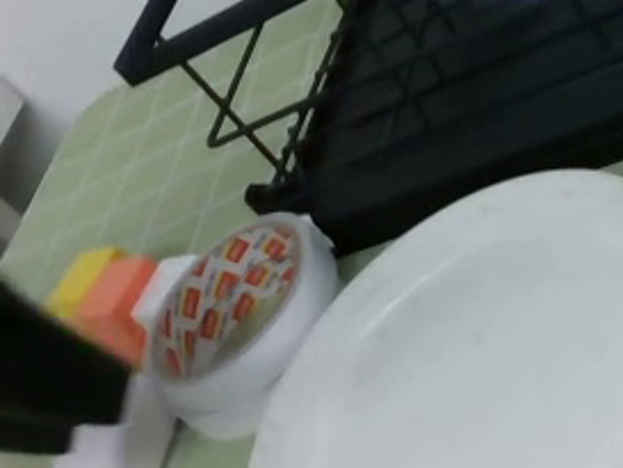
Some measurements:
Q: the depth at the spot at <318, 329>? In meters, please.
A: 0.563
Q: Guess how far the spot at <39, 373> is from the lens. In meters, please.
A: 0.440
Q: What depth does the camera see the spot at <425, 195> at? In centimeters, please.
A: 57.6
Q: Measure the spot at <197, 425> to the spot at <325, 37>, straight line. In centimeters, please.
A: 25.4
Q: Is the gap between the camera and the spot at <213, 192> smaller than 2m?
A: Yes.
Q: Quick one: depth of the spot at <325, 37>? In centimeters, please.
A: 74.7
